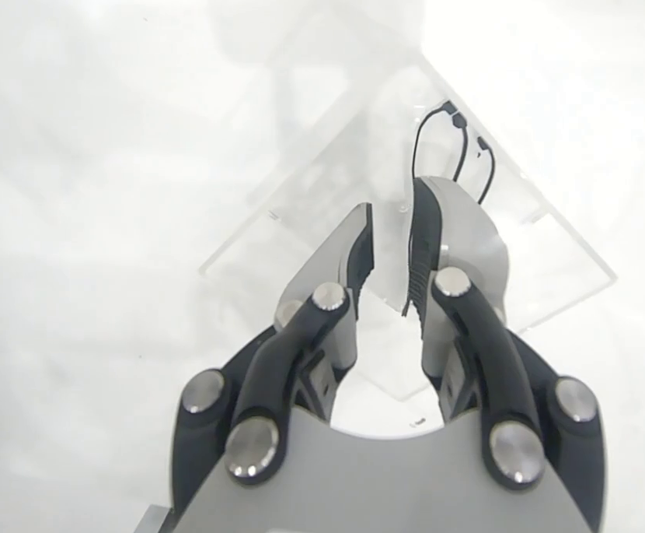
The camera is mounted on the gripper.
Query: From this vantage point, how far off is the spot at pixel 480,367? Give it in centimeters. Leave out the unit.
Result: 6.8
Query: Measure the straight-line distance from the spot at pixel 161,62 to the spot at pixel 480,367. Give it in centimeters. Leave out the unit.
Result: 13.7
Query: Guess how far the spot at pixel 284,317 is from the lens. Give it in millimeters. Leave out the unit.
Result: 90
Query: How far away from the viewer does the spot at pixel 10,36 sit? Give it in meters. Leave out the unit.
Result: 0.126
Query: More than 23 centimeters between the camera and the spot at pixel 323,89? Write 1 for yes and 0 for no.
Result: 0
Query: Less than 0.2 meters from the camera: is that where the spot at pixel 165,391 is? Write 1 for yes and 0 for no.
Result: 0
